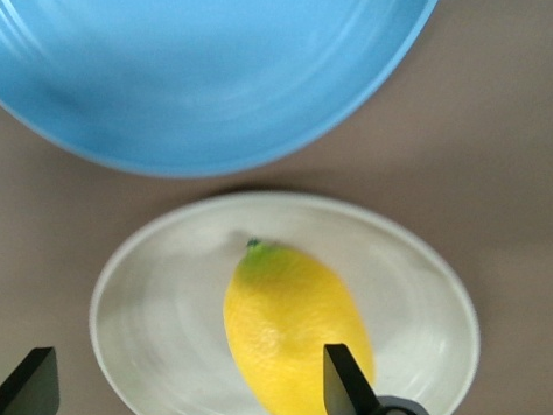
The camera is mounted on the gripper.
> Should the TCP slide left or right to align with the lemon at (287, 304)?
Right
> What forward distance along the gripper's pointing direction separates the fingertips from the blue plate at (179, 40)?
Approx. 35mm
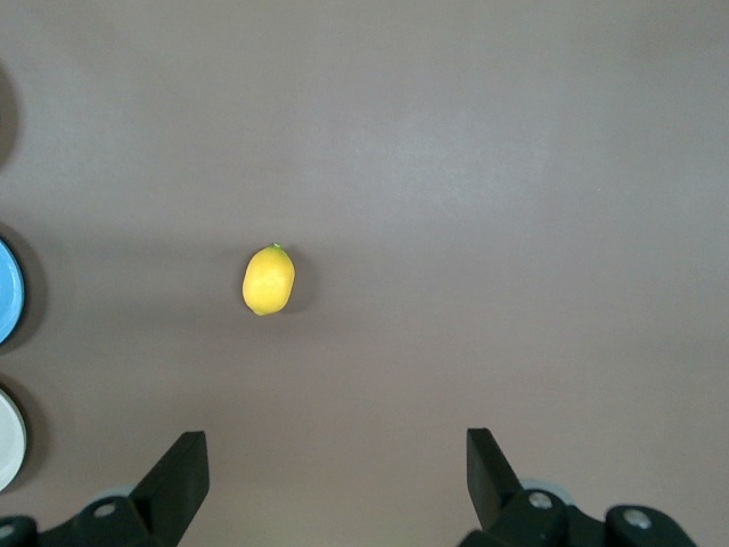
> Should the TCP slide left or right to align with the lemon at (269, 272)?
Left
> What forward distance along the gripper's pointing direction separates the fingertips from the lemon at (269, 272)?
Approx. 380mm
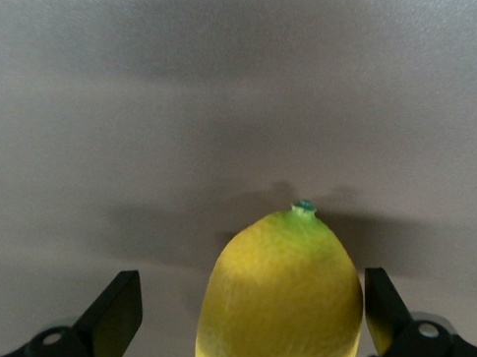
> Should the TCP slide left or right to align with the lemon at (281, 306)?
Right
